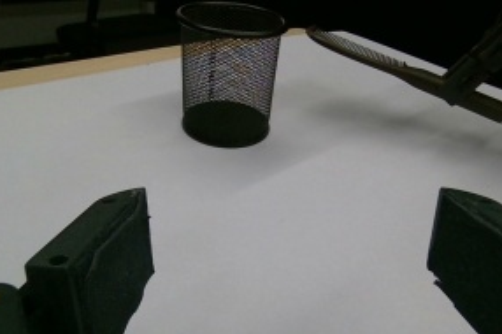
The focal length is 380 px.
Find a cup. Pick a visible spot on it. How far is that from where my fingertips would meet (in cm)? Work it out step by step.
Where the fingertips would meet: pixel (300, 217), depth ~ 11.2 cm
Cup: pixel (232, 115), depth ~ 32.1 cm
Ahead = object depth - fingertip depth = 32.1 - 11.2 = 20.9 cm
Right of the fingertips ~ -3.9 cm
Down from the fingertips ~ -8.3 cm
Straight-line distance = sqrt(ahead**2 + right**2 + down**2) = sqrt(20.9**2 + (-3.9)**2 + (-8.3)**2) = 22.8 cm
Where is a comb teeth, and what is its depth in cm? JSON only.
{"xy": [376, 57], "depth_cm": 37.1}
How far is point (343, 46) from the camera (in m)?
0.378
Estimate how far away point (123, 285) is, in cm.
8.4
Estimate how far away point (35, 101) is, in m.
0.363
